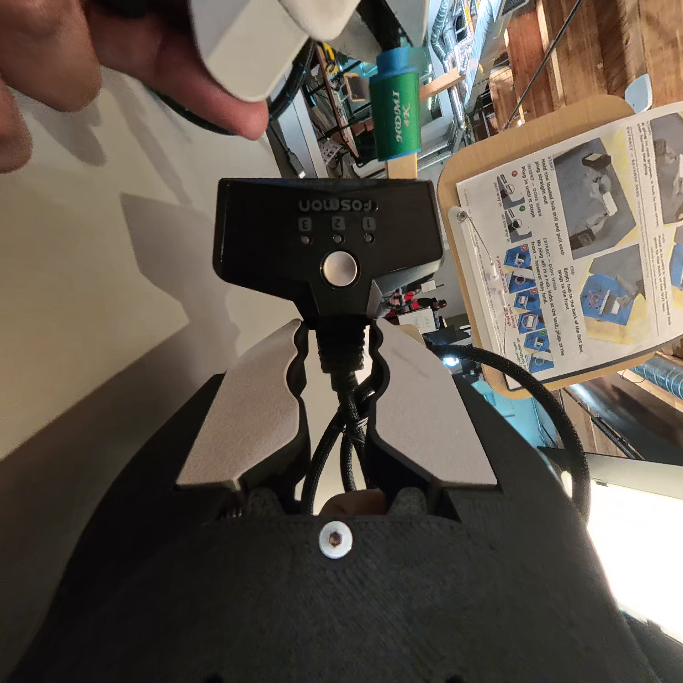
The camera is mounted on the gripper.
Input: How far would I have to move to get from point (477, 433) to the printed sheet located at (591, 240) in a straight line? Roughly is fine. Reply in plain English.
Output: About 0.42 meters.
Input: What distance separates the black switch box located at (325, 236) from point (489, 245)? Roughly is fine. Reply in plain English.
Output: It's about 0.33 meters.
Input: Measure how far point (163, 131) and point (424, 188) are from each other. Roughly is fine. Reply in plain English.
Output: Around 0.15 meters.
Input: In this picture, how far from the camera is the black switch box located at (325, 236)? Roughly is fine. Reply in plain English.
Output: Around 0.11 meters.
